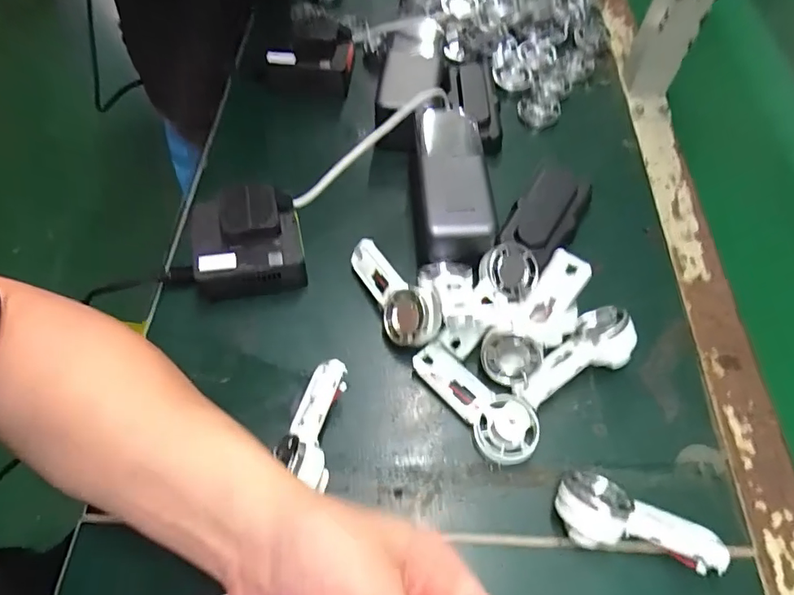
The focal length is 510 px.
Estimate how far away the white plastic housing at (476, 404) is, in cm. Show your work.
Edge pixels: (435, 341), (529, 459)
Real size: about 9.8 cm
Size in the image = sqrt((529 - 435)^2 + (459 - 341)^2) = 151 px
Depth = focal length * real size / size in the image = 510 * 9.8 / 151 = 33.1 cm
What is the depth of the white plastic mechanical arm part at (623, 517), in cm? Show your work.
Edge pixels: (556, 489), (723, 574)
Real size: about 10.7 cm
Size in the image = sqrt((723 - 556)^2 + (574 - 489)^2) = 187 px
Depth = focal length * real size / size in the image = 510 * 10.7 / 187 = 29.2 cm
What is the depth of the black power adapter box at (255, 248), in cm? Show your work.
Edge pixels: (190, 240), (302, 240)
Real size: about 8.5 cm
Size in the image = 302 - 190 = 112 px
Depth = focal length * real size / size in the image = 510 * 8.5 / 112 = 38.7 cm
